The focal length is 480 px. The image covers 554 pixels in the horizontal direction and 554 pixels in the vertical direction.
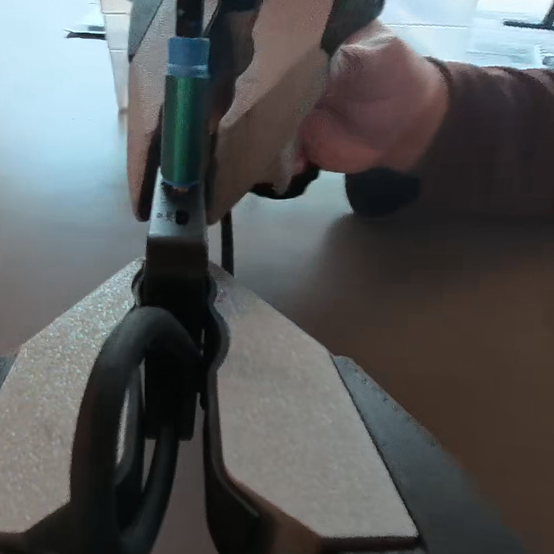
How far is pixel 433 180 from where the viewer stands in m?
0.329

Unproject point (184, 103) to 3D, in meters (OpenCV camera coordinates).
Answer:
(-0.022, -0.039, 0.110)

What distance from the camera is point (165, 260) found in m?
0.099

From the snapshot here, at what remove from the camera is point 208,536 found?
6.56 inches

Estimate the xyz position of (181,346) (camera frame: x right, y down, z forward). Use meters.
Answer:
(-0.020, 0.014, 0.095)

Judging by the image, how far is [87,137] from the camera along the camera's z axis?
1.234 ft

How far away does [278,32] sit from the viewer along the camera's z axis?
0.539 ft

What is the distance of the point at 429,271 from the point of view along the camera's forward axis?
30.8cm

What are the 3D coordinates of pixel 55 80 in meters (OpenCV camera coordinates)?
(-0.222, -0.194, 0.455)

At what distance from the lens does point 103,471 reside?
6.6 centimetres

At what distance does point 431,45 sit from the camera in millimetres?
442

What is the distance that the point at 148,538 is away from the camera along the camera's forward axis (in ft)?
0.259
